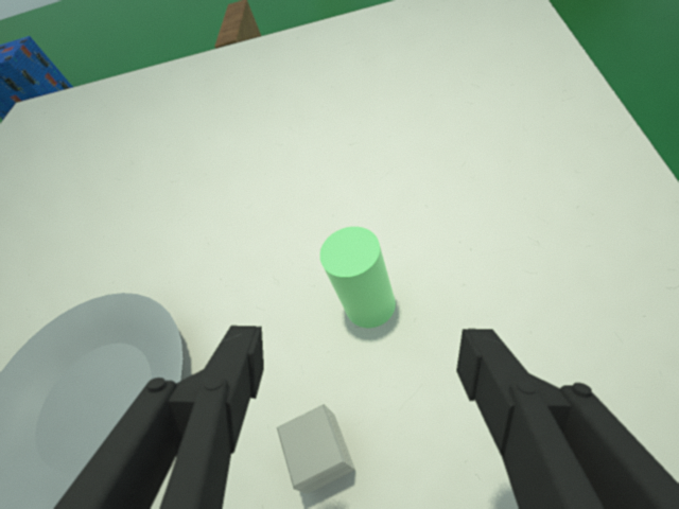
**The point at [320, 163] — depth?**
Approximately 402 millimeters.

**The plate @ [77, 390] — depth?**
Approximately 313 millimeters.

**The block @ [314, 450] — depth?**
Approximately 224 millimeters.

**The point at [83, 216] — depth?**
Approximately 448 millimeters.

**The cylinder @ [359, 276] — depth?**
Approximately 234 millimeters.

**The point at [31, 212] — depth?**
Approximately 478 millimeters.

